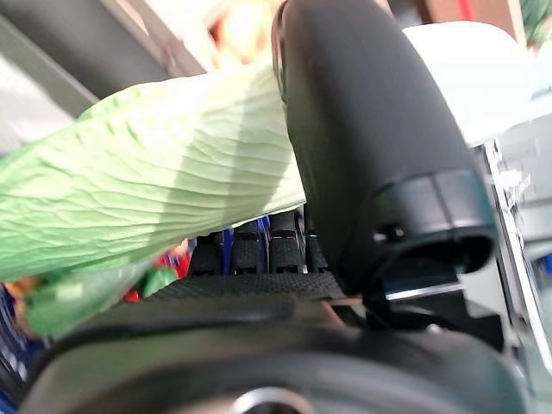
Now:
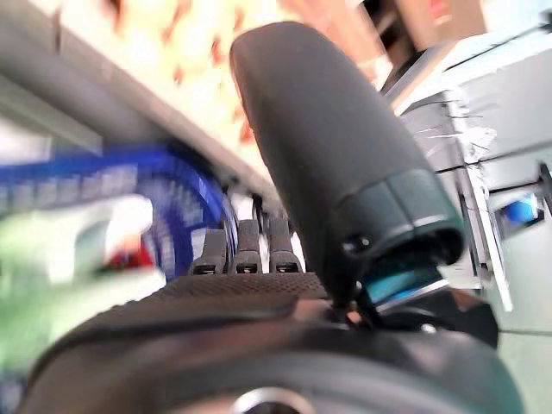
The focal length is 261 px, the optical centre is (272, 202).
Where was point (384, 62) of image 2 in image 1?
hidden
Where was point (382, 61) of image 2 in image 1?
hidden
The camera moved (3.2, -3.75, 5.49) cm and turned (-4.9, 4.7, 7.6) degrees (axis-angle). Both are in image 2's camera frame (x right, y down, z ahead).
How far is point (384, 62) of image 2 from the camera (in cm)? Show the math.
Same point in image 1: hidden, so can't triangulate
Depth by eye ≈ 53.5 cm
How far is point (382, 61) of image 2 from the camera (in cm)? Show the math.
Same point in image 1: hidden, so can't triangulate
Depth by eye ≈ 53.0 cm
